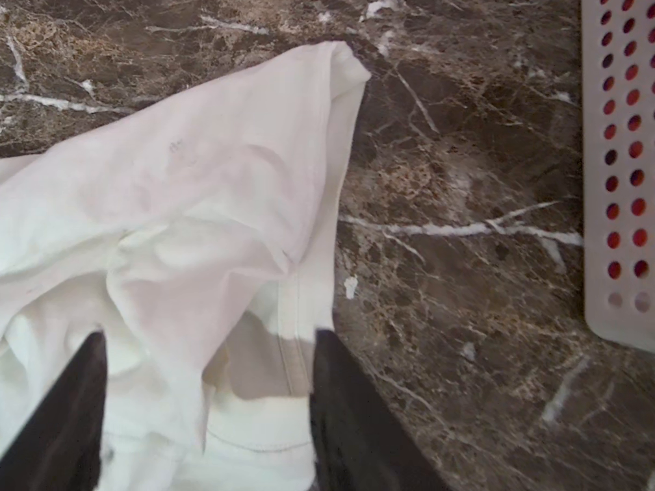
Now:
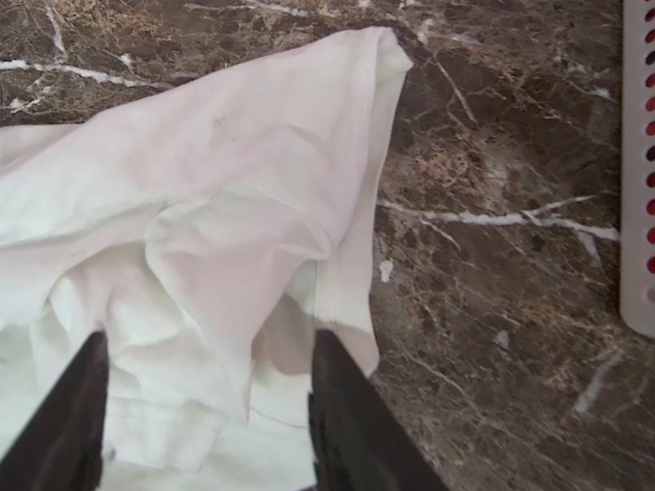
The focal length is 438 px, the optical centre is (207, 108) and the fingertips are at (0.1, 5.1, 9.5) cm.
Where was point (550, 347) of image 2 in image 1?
[516, 356]
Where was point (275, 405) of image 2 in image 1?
[236, 431]
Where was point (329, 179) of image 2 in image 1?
[286, 198]
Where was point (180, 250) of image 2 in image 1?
[140, 278]
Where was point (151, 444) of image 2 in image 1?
[115, 477]
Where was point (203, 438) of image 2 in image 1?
[164, 470]
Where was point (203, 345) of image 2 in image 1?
[160, 376]
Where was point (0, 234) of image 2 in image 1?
out of view
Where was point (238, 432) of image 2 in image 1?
[200, 459]
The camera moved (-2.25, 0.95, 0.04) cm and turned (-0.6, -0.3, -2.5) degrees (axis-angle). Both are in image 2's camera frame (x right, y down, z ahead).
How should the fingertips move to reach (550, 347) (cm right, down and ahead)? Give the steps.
Same point in image 1: (516, 356)
Lens distortion: small
Without the rotation = (516, 356) rotated by (0.6, 0.3, 2.5) degrees = (507, 364)
Parallax in x = 507 - 550 = -43 px
Pixels from centre = 507 - 207 = 300 px
Depth = (focal length × move right - pixels from centre × move ahead) / parallax = (438 × (-2.25) - 300 × 0.04) / (-43) = (-985.5 - 12) / (-43) = -997.5 / (-43) = 23.2 cm
Right of the camera ≈ 18.2 cm
Down from the camera ≈ 11.8 cm
From the fingertips = (right, down, depth) - fingertips = (18.2, 11.8, 23.2) - (0.1, 5.1, 9.5) = (18.1, 6.7, 13.7) cm
Between the fingers? no
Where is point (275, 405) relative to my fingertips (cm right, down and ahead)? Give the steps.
Same point in image 1: (236, 431)
Lens distortion: small
Without the rotation = (236, 431) rotated by (0.6, 0.3, 2.5) degrees = (224, 425)
Parallax in x = 224 - 275 = -51 px
Pixels from centre = 224 - 207 = 17 px
Depth = (focal length × move right - pixels from centre × move ahead) / parallax = (438 × (-2.25) - 17 × 0.04) / (-51) = (-985.5 - 0.68) / (-51) = -986.18 / (-51) = 19.3 cm
Right of the camera ≈ 3.0 cm
Down from the camera ≈ 12.2 cm
From the fingertips = (right, down, depth) - fingertips = (3.0, 12.2, 19.3) - (0.1, 5.1, 9.5) = (2.9, 7.1, 9.8) cm
Between the fingers? no
